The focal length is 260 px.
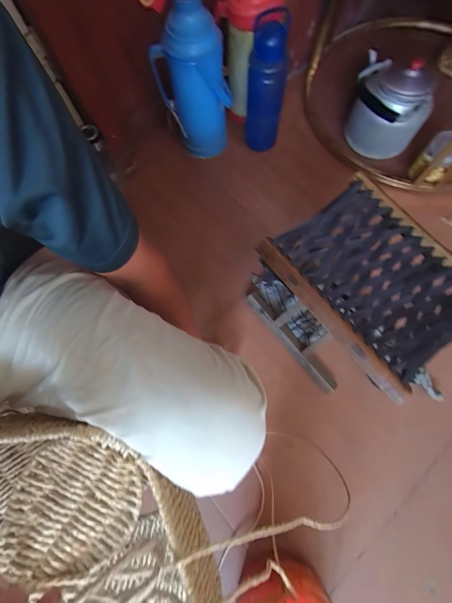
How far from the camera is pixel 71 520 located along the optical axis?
0.23 m

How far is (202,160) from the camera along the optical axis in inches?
33.46

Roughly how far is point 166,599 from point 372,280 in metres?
0.46

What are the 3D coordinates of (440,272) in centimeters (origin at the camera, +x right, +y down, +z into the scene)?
(35.5, -4.9, 42.6)

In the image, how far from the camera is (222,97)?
26.60 inches

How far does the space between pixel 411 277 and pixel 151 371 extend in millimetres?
436

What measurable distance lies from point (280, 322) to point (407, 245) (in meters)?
0.32

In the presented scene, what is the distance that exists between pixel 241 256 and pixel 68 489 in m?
0.63

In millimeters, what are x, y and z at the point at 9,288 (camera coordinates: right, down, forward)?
(-250, -16, 298)

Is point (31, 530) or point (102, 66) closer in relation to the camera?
point (31, 530)

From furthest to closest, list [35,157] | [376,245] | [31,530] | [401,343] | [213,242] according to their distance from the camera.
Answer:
[213,242] → [376,245] → [401,343] → [31,530] → [35,157]

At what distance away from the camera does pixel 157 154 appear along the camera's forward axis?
810 mm

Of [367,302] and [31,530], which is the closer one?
[31,530]

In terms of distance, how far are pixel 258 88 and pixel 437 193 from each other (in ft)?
2.07

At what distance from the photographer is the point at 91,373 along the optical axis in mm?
241

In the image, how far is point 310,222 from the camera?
0.46 m

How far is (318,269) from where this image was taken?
429 millimetres

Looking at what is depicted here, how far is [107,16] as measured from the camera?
57.2 centimetres

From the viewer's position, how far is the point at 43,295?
291 millimetres

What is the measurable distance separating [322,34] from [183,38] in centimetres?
41.2

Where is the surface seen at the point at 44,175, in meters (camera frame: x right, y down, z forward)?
(-0.126, -0.088, 0.180)

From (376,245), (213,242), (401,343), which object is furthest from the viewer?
(213,242)

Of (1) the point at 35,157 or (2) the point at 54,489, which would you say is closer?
(1) the point at 35,157
